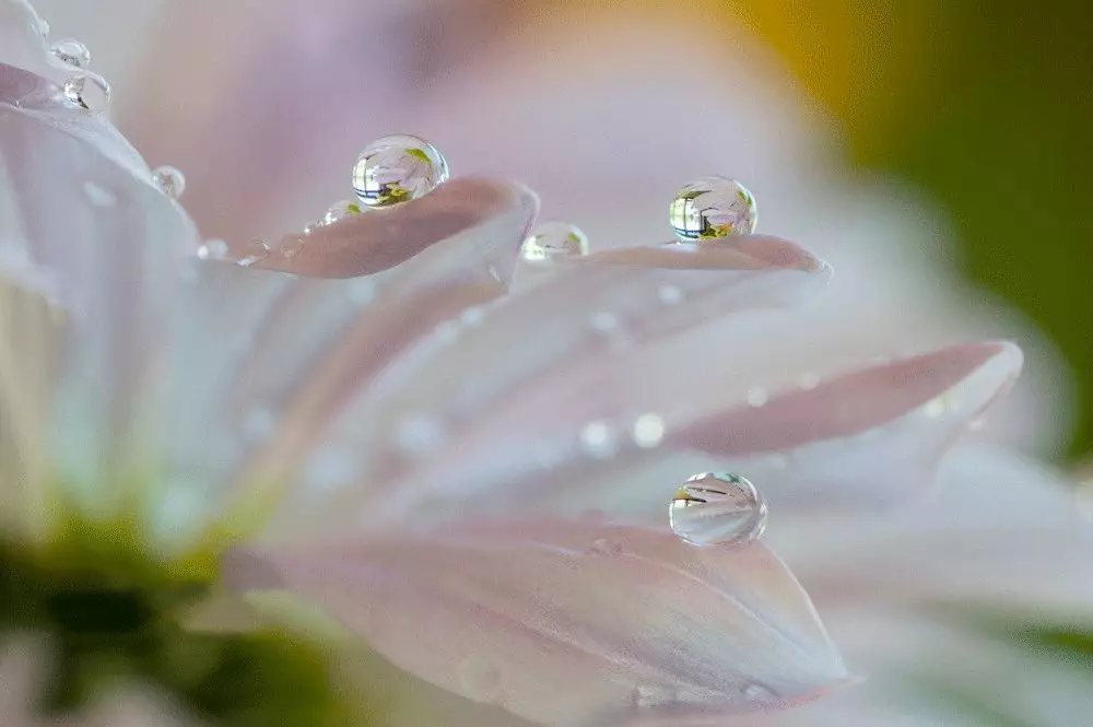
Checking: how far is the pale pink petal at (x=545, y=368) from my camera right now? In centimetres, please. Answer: 4.7 centimetres
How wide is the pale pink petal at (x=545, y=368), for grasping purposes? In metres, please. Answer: 0.005 metres
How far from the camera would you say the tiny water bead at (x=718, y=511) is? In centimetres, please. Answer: 4.3 centimetres
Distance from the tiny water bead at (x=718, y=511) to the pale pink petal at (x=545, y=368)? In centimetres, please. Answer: 0.7 centimetres
